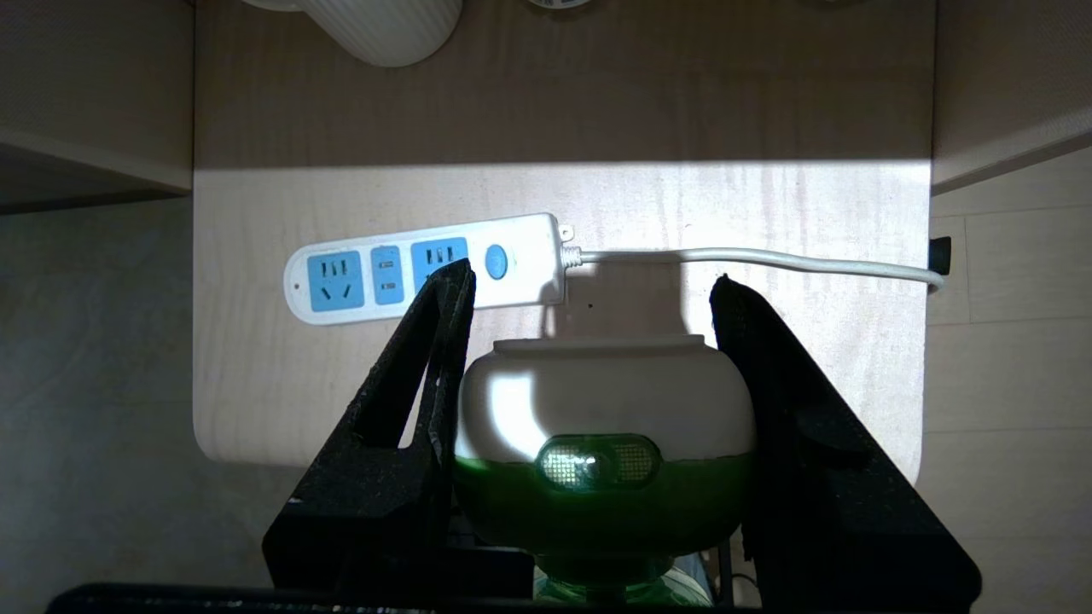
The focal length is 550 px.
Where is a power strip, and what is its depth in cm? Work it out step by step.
Pixel: (354, 278)
Opposite edges: (284, 283), (560, 257)
Apparent size = sqrt((560 - 284)^2 + (283 - 257)^2) = 277 px
Real size: about 17.1 cm
Depth = focal length * real size / apparent size = 550 * 17.1 / 277 = 34.0 cm
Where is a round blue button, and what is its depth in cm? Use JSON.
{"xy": [495, 254], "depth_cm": 32.2}
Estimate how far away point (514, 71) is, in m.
0.345
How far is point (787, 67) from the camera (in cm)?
32.6
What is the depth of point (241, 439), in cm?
38.1
